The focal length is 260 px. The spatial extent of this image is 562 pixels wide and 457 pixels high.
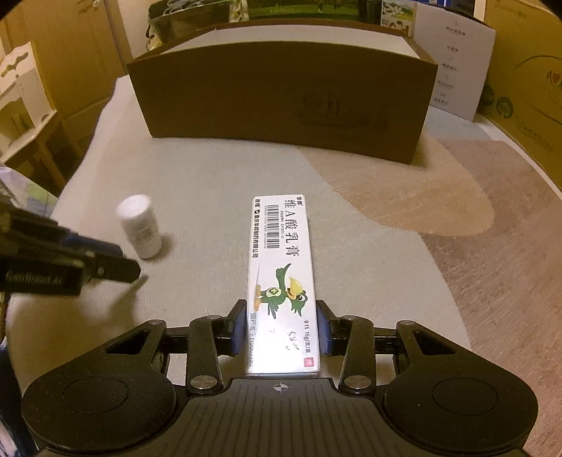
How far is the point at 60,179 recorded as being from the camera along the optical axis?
965mm

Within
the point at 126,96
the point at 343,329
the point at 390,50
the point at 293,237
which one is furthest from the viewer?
the point at 126,96

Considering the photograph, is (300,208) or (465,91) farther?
(465,91)

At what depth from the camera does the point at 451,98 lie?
318 mm

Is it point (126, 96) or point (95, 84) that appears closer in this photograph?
point (126, 96)

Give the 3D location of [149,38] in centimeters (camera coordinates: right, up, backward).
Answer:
(-78.4, 122.4, -106.1)

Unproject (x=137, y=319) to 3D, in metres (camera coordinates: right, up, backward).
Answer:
(-0.106, -0.057, -0.169)

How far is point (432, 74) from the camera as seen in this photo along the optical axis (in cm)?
16.5

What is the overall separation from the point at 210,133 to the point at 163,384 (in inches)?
11.69

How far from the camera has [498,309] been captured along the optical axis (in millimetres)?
151

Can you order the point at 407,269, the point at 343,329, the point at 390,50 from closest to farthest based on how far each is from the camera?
the point at 343,329
the point at 407,269
the point at 390,50

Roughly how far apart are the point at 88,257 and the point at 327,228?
175 millimetres

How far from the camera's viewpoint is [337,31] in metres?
0.33

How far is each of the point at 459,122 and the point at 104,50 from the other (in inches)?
73.98

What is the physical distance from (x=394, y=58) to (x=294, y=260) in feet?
0.62

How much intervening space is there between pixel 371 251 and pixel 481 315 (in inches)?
4.15

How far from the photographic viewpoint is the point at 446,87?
309mm

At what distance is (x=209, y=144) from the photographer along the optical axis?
0.954 feet

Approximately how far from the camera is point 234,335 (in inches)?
3.79

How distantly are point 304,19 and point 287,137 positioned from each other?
0.27 meters

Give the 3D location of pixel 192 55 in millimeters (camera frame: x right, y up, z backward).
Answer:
(-90, 191, -207)

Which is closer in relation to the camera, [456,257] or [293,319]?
[293,319]

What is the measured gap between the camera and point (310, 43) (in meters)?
0.18
